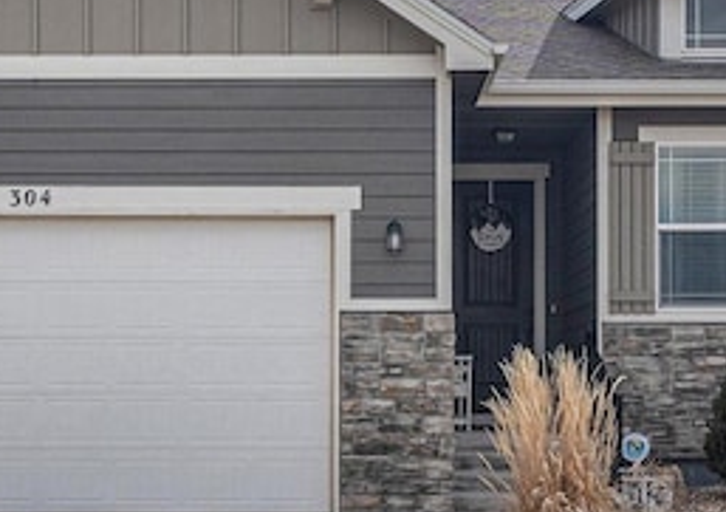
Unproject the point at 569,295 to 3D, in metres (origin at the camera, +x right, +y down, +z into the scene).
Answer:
(1.96, 0.37, 12.30)

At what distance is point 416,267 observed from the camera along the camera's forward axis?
944 cm

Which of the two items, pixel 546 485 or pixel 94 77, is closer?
pixel 546 485

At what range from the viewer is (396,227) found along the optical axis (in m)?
9.37

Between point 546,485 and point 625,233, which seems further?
point 625,233

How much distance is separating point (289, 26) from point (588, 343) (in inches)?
155

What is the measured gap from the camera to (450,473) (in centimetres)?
929

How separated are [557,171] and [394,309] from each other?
4.03 m

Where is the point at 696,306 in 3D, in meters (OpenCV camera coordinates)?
(2.82, 0.43, 10.98)

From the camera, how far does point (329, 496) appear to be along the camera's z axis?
30.9 feet

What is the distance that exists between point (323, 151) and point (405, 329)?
1.45m

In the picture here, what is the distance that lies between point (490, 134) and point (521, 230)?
1442mm

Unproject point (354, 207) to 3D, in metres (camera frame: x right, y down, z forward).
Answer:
(-0.07, -0.36, 9.41)

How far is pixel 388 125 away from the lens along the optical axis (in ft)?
31.0

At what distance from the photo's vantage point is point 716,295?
11011 mm

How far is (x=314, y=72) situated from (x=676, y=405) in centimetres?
419

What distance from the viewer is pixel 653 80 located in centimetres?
1074

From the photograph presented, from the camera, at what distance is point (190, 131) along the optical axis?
30.8 feet

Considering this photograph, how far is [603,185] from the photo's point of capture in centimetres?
1087

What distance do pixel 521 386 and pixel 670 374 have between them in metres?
3.74
